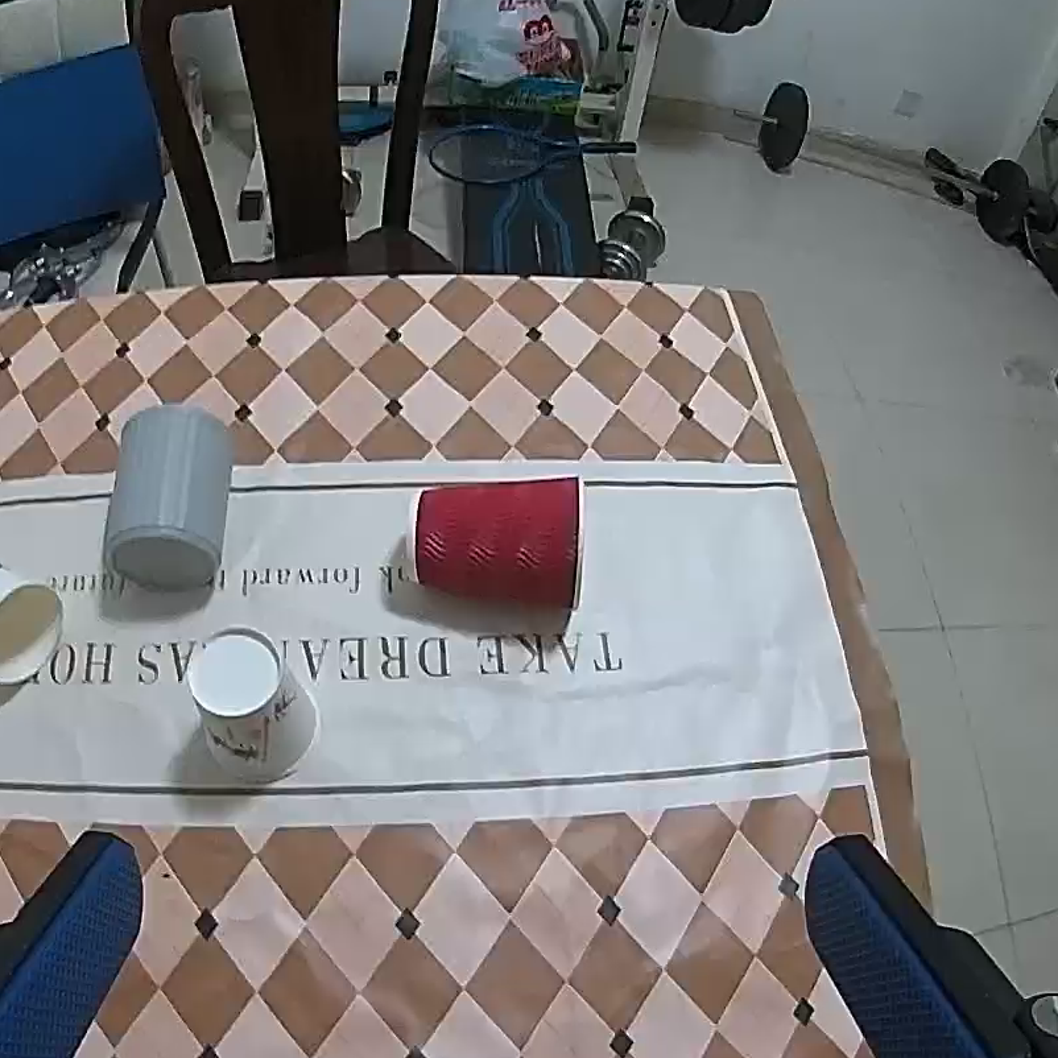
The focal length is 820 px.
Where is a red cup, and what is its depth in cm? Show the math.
Pixel: (480, 538)
Edge pixels: (412, 542), (579, 542)
Span in pixels = 579 - 412 = 167 px
Real span ≈ 10.3 cm
Depth = focal length × real span / span in pixels = 820 × 10.3 / 167 = 50.6 cm
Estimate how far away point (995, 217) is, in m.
2.130
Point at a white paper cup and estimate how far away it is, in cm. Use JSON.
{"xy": [4, 615], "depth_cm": 46.4}
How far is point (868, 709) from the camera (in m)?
0.528
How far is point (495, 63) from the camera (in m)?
1.657
